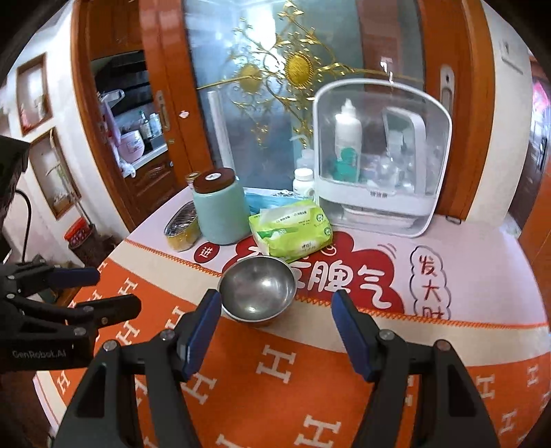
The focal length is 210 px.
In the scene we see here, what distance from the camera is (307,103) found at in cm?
42.9

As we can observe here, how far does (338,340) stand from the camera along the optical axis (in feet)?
0.86

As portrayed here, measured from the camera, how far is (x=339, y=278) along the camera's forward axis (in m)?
0.34

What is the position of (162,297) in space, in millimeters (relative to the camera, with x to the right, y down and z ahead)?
(-216, 114, 346)

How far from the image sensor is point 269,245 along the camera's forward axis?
0.34 metres

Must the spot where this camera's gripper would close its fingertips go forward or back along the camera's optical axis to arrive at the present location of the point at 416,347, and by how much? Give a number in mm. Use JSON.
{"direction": "back", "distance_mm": 59}

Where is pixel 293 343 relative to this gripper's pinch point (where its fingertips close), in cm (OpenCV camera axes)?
(2.3, 11.3, 13.9)

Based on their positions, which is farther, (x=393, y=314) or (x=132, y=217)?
(x=132, y=217)

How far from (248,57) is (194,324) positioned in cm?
59.4

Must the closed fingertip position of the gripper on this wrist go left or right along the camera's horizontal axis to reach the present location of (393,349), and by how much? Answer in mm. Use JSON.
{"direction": "right", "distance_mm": 47}

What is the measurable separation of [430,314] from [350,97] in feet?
1.30

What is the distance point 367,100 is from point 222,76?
1.322ft

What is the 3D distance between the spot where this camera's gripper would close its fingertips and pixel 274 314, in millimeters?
135

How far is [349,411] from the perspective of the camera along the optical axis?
7.15 inches

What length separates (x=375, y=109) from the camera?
0.30 metres

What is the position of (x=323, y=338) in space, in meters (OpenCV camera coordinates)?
(0.066, 0.143, 0.268)

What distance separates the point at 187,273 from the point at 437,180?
0.51 metres

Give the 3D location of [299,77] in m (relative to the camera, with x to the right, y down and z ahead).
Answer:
(0.054, -0.377, 0.391)

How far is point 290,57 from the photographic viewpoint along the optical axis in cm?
36.2

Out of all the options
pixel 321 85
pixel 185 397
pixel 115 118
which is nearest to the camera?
pixel 185 397

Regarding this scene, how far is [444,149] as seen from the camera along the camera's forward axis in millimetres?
249

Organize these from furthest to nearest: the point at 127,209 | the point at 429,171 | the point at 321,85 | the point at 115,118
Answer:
the point at 115,118 → the point at 127,209 → the point at 321,85 → the point at 429,171

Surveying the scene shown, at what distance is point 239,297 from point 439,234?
454 mm

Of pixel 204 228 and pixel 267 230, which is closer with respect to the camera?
pixel 267 230

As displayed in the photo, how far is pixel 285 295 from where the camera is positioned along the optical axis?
0.28m

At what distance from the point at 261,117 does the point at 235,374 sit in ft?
1.93

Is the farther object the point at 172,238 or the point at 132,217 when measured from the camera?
the point at 132,217
